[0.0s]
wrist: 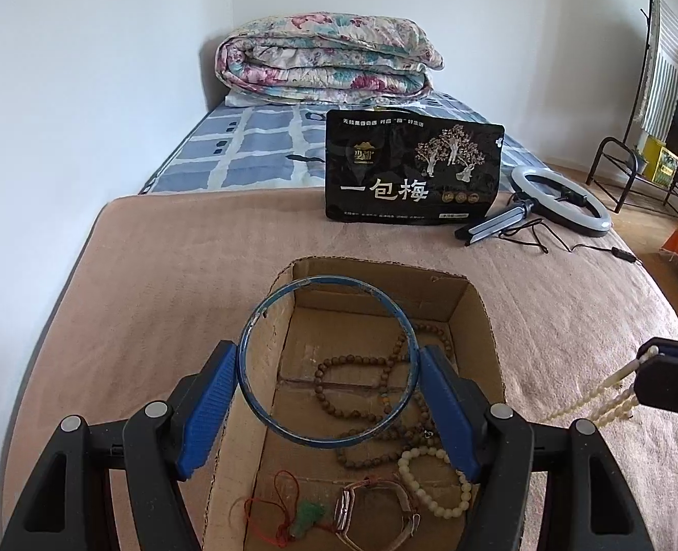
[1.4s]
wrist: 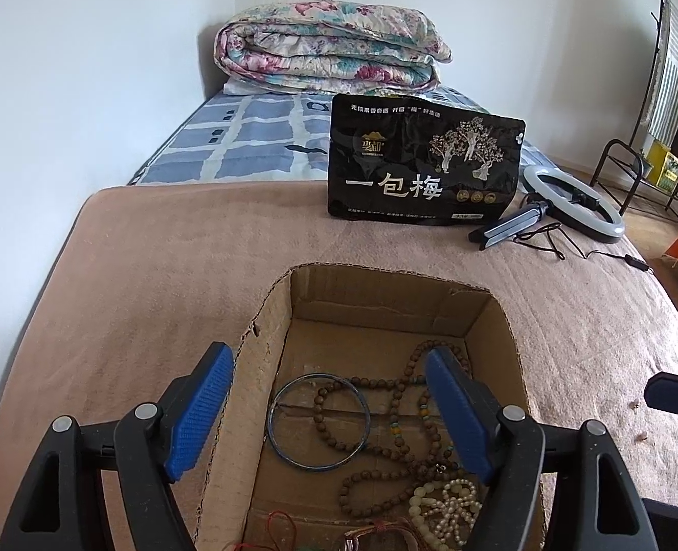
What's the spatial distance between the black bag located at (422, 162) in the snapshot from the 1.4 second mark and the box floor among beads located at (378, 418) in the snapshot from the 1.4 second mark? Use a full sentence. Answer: The 3D distance between the black bag located at (422, 162) in the snapshot from the 1.4 second mark and the box floor among beads located at (378, 418) in the snapshot from the 1.4 second mark comes to 26.4 cm.
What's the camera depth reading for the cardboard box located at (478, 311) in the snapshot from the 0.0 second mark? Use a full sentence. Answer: From the lens, the cardboard box located at (478, 311) in the snapshot from the 0.0 second mark is about 24.0 cm away.
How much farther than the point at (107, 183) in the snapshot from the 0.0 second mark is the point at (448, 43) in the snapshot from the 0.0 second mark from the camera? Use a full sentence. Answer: The point at (448, 43) in the snapshot from the 0.0 second mark sits deeper in the scene than the point at (107, 183) in the snapshot from the 0.0 second mark, by 76.1 cm.
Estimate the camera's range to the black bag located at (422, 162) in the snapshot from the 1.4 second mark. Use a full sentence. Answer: The z-distance from the camera to the black bag located at (422, 162) in the snapshot from the 1.4 second mark is 32.7 cm.
